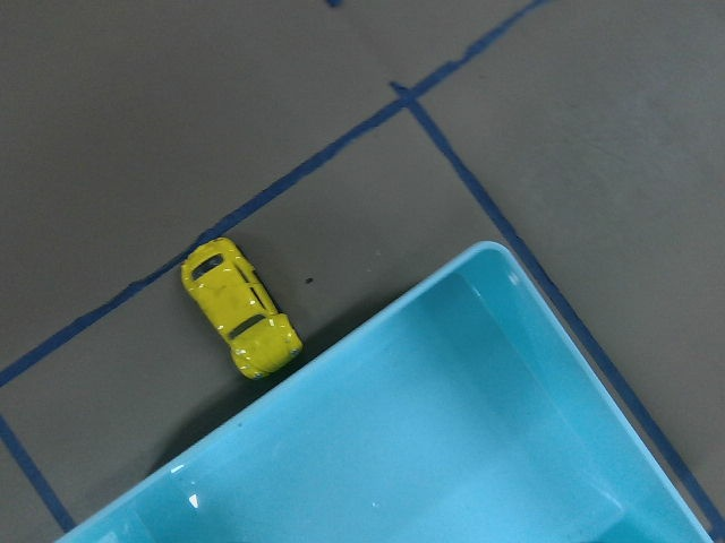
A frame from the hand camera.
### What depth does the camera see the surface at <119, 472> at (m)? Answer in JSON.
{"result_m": 0.390}

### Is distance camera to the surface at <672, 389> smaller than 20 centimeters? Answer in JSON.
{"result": false}

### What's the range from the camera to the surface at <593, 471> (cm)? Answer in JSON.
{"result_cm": 39.5}

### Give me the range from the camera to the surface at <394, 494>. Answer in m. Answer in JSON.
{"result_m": 0.390}

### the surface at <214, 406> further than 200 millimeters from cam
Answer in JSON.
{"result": true}

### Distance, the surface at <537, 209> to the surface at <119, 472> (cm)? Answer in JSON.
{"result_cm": 37.4}

